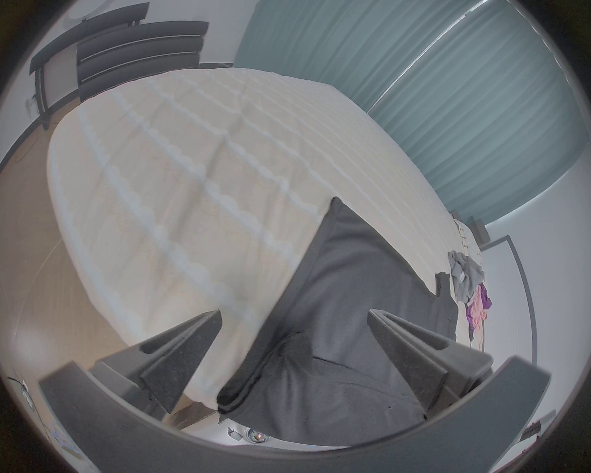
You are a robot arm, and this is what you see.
Given the spot at (x=309, y=259) and the spot at (x=385, y=284), return the one farther from the camera.
Answer: the spot at (x=385, y=284)
Would you say the spot at (x=352, y=118) is behind the spot at (x=281, y=218), depth-wise, from the camera's view? (yes/no)
Answer: yes
Is the spot at (x=367, y=294) less than 0.4 metres away from where the picture was taken? (yes/no)
Answer: yes
How far is the spot at (x=385, y=284) located from the spot at (x=153, y=203)?
Answer: approx. 0.334 metres
In this image, is the spot at (x=212, y=205) over 0.4 metres away from the camera? (yes/no)
Answer: no
The spot at (x=153, y=203) closer than 0.3 metres to the lens? (yes/no)
Answer: yes
What is the distance between the spot at (x=281, y=218) and the spot at (x=352, y=118), measured point to point?
Answer: approx. 0.723 metres
